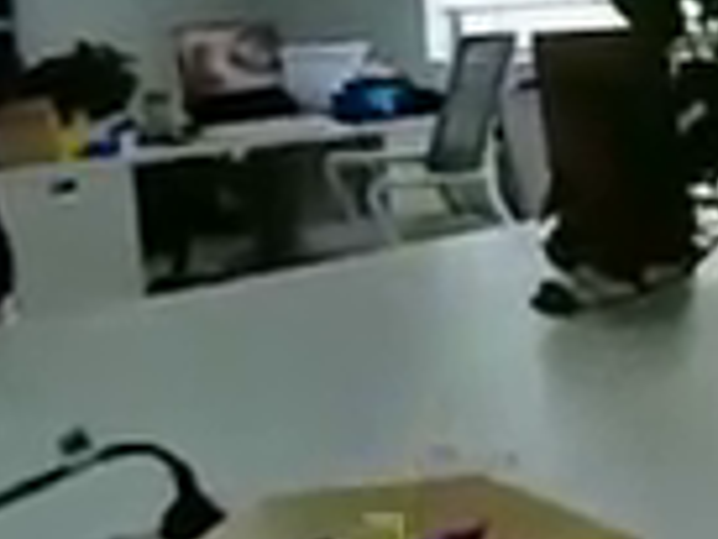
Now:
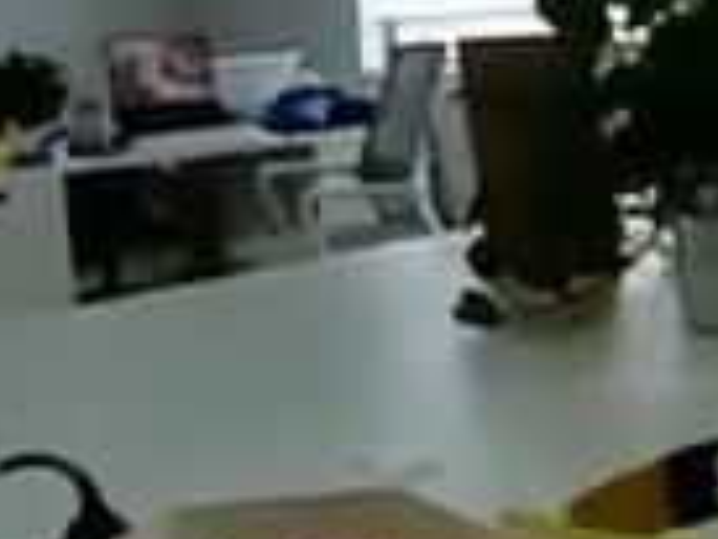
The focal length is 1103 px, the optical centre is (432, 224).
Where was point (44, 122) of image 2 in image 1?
[113, 113]
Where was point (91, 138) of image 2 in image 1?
[160, 128]
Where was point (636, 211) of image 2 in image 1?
[709, 203]
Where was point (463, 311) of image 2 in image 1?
[542, 301]
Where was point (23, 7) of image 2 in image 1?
out of view
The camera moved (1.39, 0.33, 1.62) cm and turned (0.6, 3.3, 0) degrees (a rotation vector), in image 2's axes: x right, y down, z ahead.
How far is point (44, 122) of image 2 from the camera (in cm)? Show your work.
Same point in image 1: (113, 113)
Lens distortion: too large to triangulate
Depth ≈ 308.2 cm
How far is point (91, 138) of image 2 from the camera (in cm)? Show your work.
Same point in image 1: (160, 128)
Lens distortion: too large to triangulate
Depth ≈ 315.0 cm
